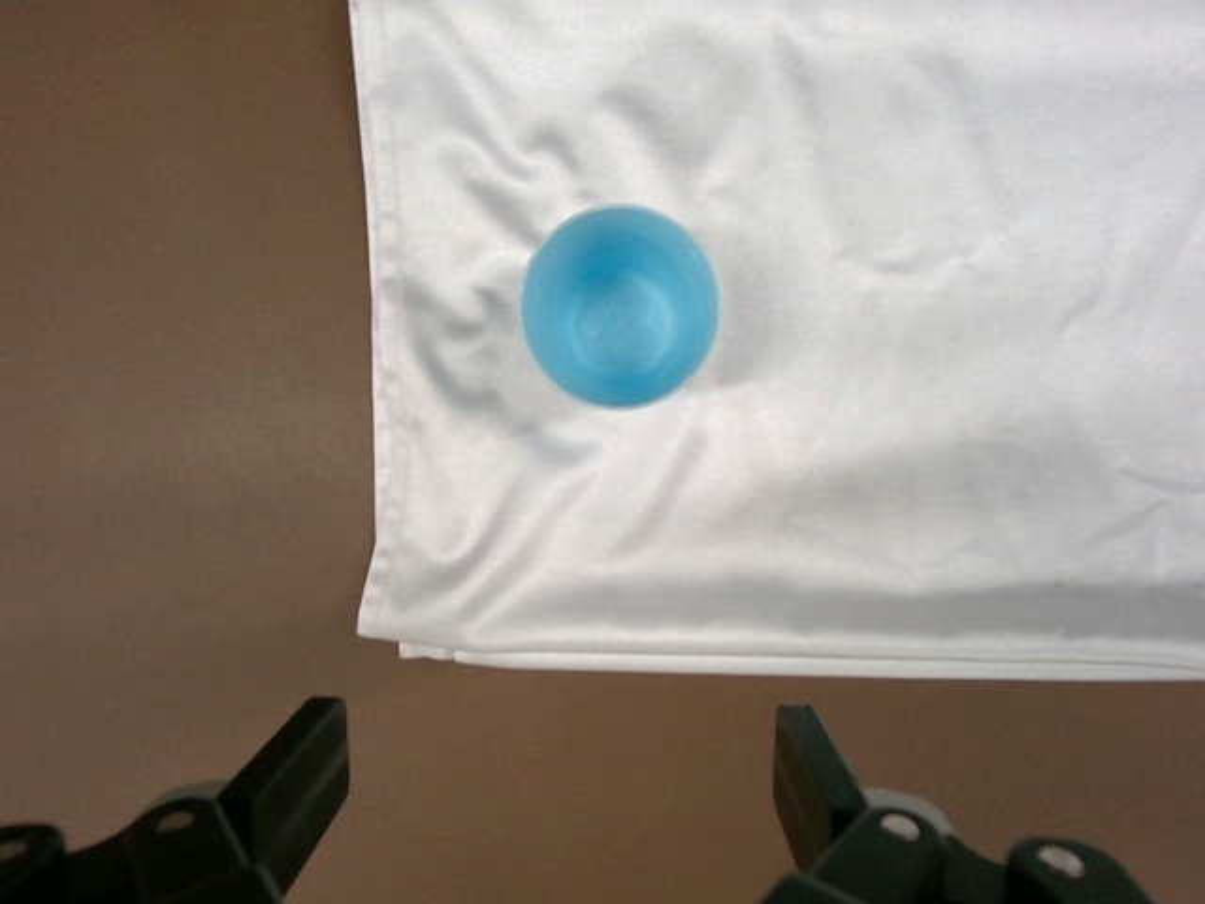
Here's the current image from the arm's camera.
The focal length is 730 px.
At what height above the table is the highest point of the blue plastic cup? 7.7 centimeters
